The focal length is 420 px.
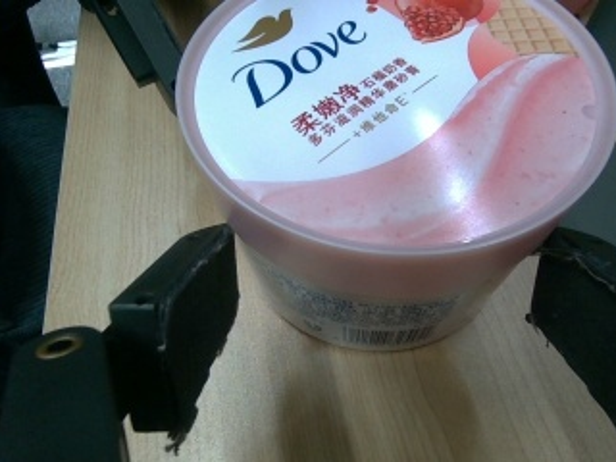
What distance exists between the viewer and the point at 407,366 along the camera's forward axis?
0.127 metres

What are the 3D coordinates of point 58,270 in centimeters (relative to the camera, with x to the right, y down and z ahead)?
(-8.8, 1.4, 15.6)

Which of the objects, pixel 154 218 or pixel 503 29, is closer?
pixel 503 29

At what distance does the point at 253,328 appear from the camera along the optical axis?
13.8cm

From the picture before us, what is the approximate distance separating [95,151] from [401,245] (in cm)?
16.2

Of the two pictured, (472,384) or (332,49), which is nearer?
(332,49)

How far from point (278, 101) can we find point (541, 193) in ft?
0.159

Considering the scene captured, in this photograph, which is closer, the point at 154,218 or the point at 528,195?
the point at 528,195

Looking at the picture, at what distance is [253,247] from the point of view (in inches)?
3.32

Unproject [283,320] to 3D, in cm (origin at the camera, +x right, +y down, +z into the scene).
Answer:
(-0.8, 2.9, 13.8)

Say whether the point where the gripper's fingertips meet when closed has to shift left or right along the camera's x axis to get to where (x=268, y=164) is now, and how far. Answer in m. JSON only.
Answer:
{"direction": "left", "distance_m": 0.025}

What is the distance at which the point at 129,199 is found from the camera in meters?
0.169

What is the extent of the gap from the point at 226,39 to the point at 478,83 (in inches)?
1.94

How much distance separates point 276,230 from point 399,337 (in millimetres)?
62

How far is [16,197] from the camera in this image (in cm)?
22.4

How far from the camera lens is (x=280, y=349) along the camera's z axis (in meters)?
0.133

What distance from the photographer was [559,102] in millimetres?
72

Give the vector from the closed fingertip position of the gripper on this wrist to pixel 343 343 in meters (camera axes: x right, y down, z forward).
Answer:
(-0.008, 0.025, 0.012)

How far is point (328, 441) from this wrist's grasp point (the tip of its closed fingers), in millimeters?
54

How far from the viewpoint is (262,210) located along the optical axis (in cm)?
6.8

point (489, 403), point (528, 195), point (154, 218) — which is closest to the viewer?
point (528, 195)

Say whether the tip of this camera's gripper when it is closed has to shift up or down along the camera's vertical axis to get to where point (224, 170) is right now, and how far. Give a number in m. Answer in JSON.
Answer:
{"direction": "up", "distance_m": 0.019}

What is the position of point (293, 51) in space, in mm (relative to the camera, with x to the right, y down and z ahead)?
(-3, -35, 81)

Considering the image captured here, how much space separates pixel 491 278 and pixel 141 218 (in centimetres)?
13.1

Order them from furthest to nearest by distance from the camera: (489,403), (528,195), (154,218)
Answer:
(154,218)
(489,403)
(528,195)

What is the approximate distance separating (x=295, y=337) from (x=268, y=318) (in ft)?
0.037

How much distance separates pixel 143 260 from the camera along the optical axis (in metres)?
0.154
